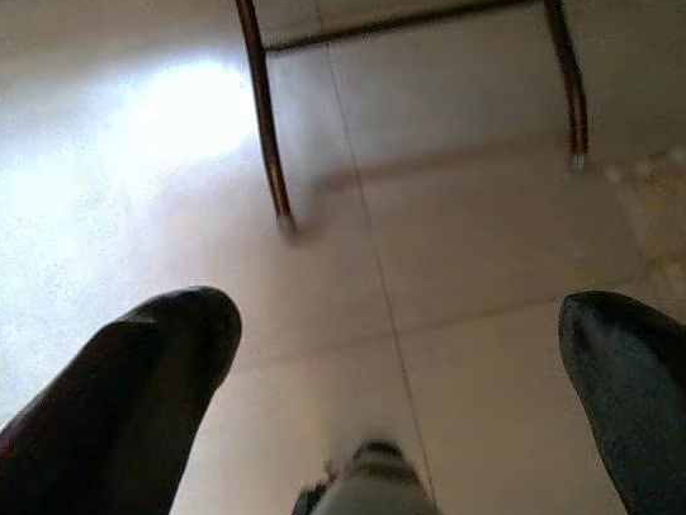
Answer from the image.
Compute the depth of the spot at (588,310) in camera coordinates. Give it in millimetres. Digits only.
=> 87
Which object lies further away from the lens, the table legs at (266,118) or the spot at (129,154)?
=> spot at (129,154)
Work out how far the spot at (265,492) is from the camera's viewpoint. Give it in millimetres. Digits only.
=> 620
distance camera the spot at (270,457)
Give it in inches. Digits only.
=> 24.9
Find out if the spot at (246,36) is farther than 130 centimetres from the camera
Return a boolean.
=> False
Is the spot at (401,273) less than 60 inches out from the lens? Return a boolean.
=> True
